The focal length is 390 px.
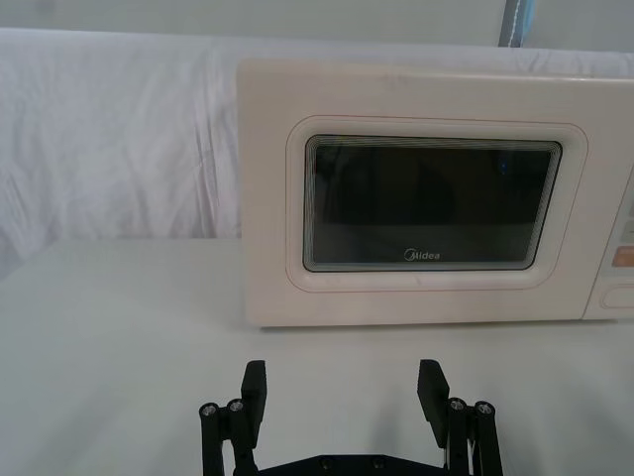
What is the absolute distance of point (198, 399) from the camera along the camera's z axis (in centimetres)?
31.9

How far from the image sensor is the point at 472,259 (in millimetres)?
375

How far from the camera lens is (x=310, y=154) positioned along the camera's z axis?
1.044 ft

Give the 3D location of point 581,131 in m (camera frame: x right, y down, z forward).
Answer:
(0.222, -0.091, 0.330)

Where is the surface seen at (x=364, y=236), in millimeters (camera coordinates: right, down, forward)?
(40, -2, 355)

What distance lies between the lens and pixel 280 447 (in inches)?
11.00

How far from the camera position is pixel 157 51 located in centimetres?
57.8

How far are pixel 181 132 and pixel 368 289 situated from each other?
0.423 metres

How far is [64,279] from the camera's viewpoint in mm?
485

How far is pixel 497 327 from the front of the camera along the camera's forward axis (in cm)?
40.9

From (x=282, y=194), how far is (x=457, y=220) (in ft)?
0.526

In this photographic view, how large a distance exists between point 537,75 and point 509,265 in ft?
0.564

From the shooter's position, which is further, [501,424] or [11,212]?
[11,212]

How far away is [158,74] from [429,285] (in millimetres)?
502

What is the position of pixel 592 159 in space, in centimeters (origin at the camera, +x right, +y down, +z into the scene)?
(23.9, -7.0, 34.1)

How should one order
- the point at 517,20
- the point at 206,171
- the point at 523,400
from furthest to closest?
1. the point at 517,20
2. the point at 206,171
3. the point at 523,400

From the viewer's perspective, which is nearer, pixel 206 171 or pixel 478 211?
pixel 478 211

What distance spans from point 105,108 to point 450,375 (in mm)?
601

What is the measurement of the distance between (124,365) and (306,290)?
17.8 cm

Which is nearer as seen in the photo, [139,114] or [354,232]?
[354,232]

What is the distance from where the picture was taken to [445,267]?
0.376 m

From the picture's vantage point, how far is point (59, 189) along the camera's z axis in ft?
2.065

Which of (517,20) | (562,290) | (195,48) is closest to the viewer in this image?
(562,290)
